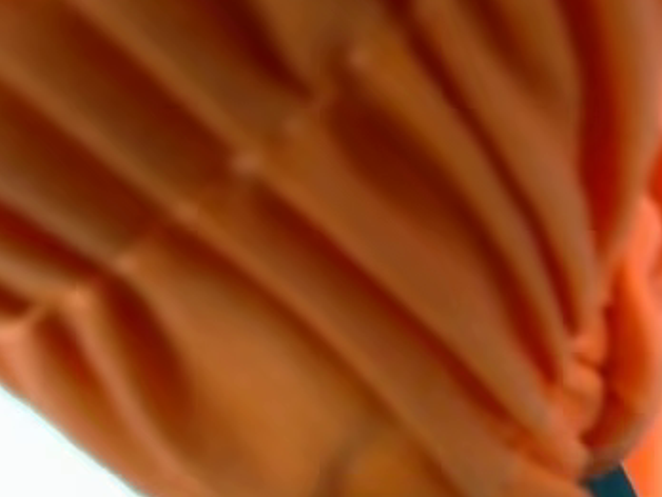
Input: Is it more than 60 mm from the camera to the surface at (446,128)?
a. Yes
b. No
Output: a.
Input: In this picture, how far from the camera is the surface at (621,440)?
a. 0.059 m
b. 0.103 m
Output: b.
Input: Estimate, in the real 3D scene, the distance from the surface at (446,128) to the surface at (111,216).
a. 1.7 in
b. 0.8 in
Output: a.
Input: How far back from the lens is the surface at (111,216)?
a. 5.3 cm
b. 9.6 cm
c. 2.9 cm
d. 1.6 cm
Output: b.
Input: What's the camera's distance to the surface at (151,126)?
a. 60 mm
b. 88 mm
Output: b.
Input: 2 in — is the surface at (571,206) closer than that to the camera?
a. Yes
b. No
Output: b.
